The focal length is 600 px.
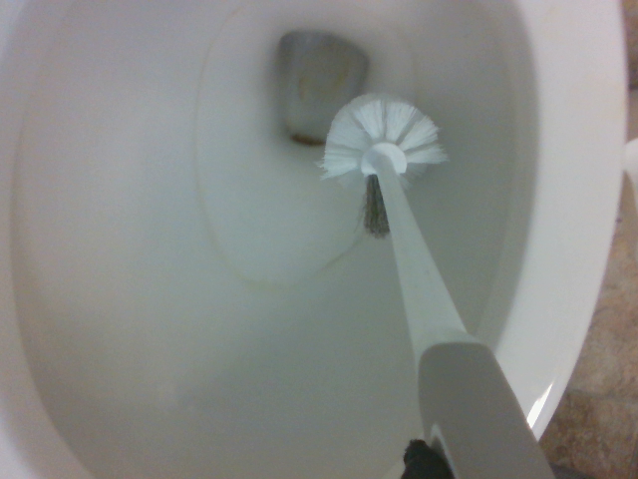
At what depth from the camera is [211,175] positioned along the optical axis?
1.558 feet

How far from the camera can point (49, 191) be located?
36.6 cm

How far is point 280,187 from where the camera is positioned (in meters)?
0.499

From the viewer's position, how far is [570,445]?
2.173 ft

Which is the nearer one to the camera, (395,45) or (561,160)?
(561,160)

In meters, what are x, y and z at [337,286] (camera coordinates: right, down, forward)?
(0.013, 0.040, 0.453)

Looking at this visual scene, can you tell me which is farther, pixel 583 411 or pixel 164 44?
pixel 583 411

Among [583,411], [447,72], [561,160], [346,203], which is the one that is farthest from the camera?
[583,411]

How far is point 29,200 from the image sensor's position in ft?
1.159

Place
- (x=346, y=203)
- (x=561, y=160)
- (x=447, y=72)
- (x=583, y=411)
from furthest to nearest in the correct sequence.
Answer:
(x=583, y=411)
(x=346, y=203)
(x=447, y=72)
(x=561, y=160)

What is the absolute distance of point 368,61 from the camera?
1.634 feet

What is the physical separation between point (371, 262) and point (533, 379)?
17.1 cm

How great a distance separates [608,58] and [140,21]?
0.895 feet

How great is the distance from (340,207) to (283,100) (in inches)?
4.37

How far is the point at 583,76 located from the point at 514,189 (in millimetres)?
63

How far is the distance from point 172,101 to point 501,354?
0.290m

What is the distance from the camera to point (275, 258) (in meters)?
0.471

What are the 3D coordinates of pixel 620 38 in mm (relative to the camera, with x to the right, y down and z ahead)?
(145, -94, 294)

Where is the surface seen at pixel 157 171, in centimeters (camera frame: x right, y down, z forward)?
(-11.9, -4.5, 44.2)

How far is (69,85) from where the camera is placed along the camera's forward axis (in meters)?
0.359

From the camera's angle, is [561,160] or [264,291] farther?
[264,291]

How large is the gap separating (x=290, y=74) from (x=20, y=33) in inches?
9.99

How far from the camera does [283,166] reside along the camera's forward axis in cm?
51.0
